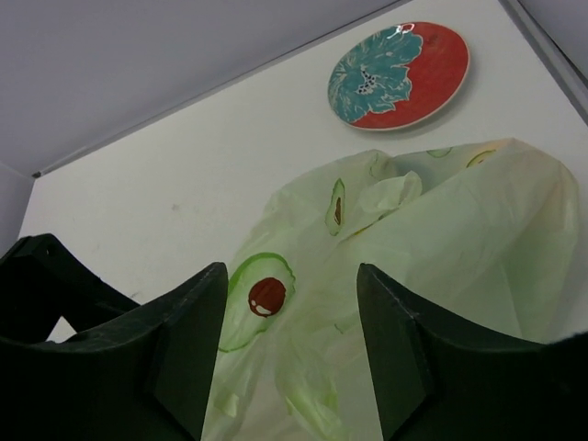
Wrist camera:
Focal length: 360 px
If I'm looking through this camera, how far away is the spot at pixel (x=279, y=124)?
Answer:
The spot at pixel (x=279, y=124) sits about 64.2cm away.
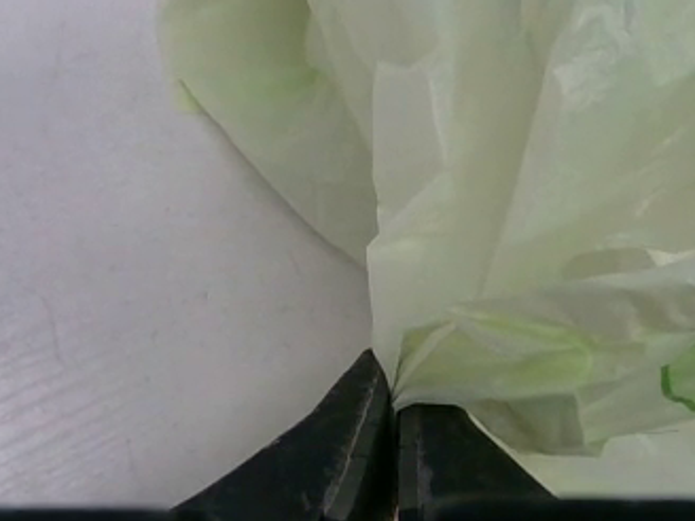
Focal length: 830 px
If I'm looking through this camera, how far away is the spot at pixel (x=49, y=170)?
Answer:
The spot at pixel (x=49, y=170) sits about 23.3cm away.
